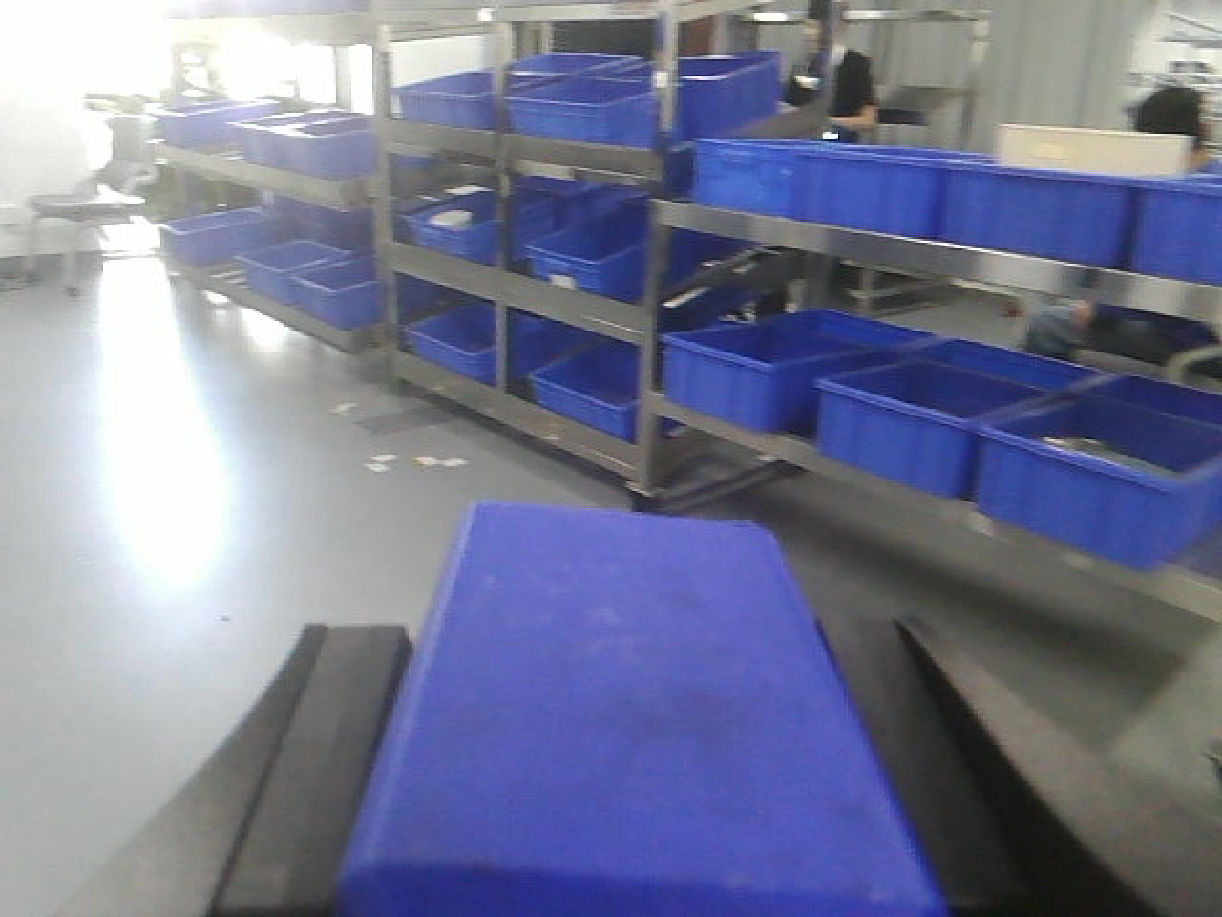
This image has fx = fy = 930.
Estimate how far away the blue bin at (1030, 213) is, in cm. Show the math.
Actual size: about 32.3 cm
Endpoints: (945, 205), (1132, 224)
Size in the image = sqrt((1132 - 945)^2 + (224 - 205)^2) = 188 px
Distance = focal length * actual size / size in the image = 930 * 32.3 / 188 = 159.8 cm
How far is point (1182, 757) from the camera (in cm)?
165.3
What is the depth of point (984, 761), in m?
0.09
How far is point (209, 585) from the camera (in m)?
2.12
